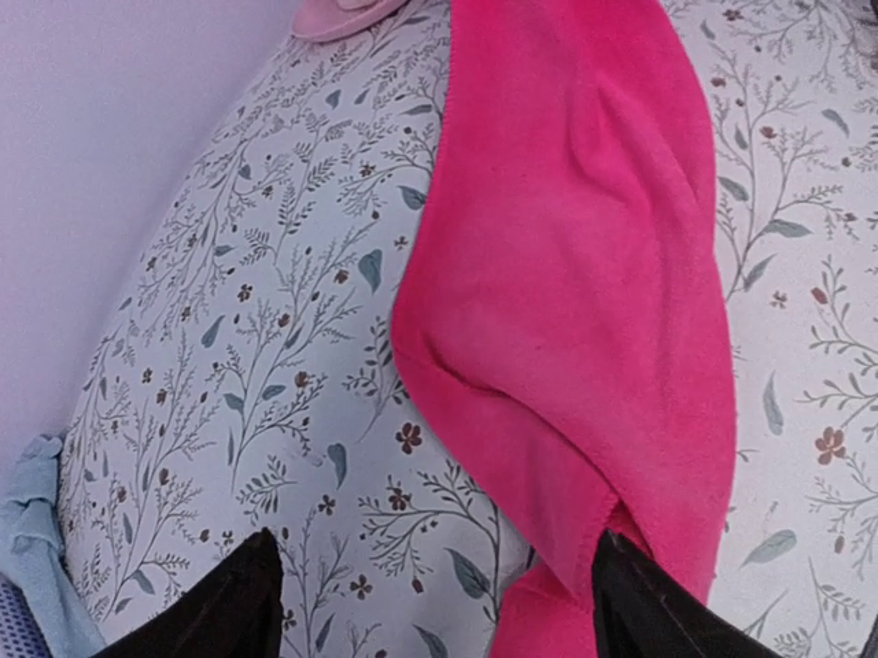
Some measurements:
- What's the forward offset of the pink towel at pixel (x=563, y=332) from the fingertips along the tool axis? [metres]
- 0.156 metres
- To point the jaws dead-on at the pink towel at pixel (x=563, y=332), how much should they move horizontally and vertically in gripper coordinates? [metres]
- 0.067 metres to the right, 0.023 metres down
